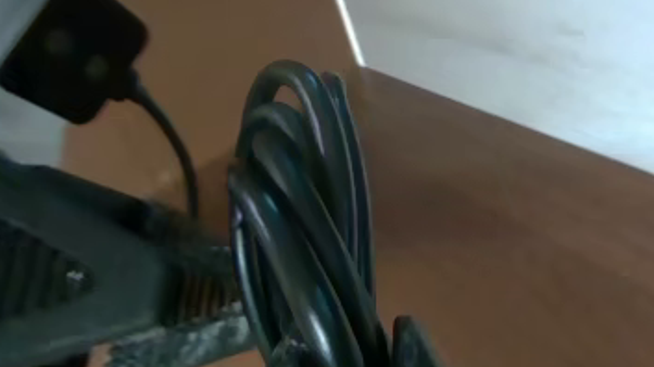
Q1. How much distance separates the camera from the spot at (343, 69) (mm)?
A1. 1162 millimetres

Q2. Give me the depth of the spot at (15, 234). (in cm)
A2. 13.7 centimetres

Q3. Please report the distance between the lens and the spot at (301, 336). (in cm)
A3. 8.5 centimetres

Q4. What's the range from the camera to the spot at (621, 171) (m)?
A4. 0.701 metres

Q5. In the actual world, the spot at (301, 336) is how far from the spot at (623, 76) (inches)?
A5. 26.0 inches

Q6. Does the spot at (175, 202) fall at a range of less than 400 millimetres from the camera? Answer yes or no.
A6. no

